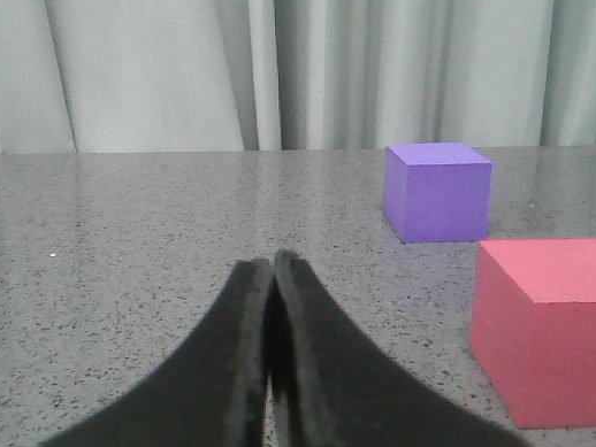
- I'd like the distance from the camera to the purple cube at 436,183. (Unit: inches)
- 15.7 in.
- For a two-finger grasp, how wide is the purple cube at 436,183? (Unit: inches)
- 3.1 in.
